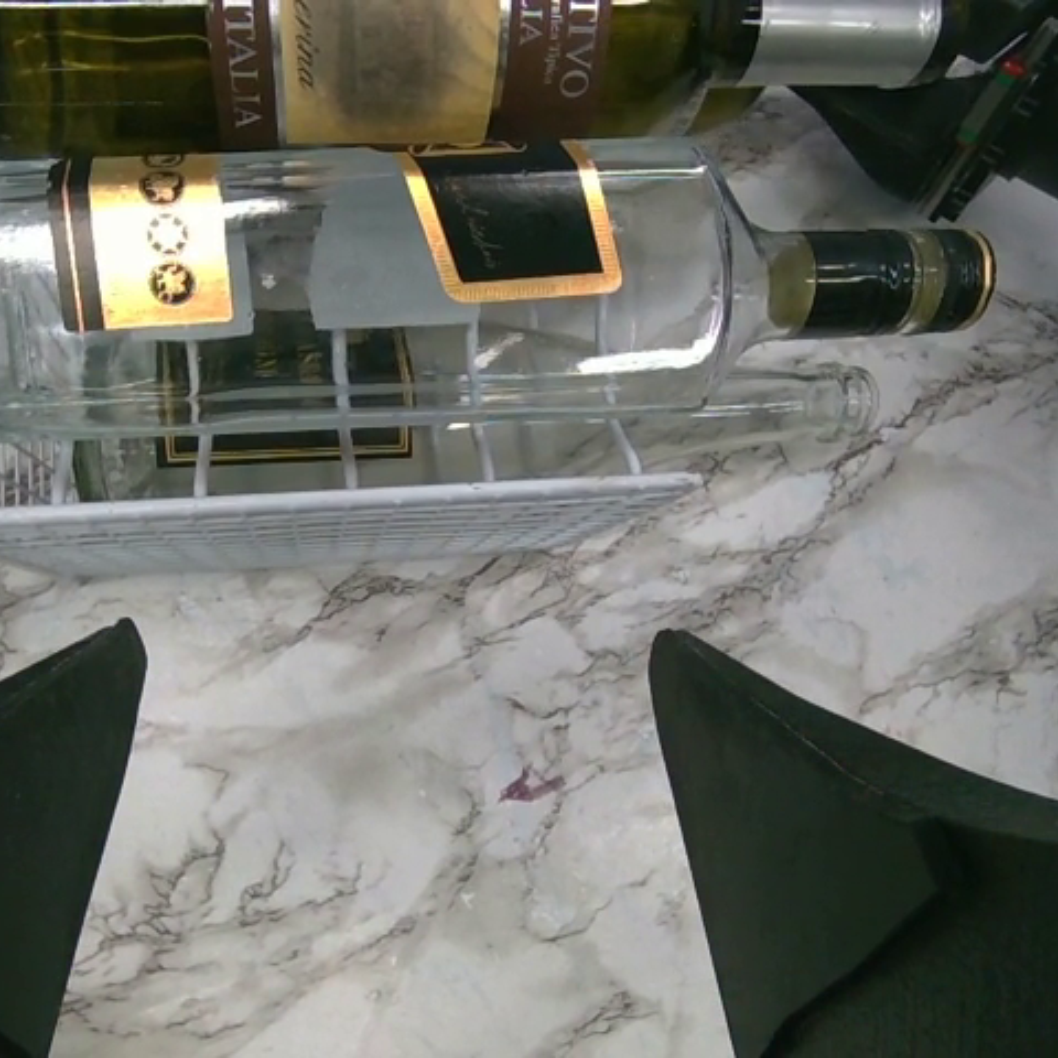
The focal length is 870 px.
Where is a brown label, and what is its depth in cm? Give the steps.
Location: (556, 38)
Edge pixels: (506, 63), (600, 76)
Span in the image = sqrt((600 - 506)**2 + (76 - 63)**2) = 95 px
Real span ~ 2.6 cm
Depth = focal length * real span / span in the image = 870 * 2.6 / 95 = 23.8 cm
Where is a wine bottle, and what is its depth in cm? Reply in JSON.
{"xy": [27, 78], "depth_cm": 21.0}
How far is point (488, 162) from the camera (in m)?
0.197
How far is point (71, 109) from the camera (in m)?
0.216
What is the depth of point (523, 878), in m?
0.353
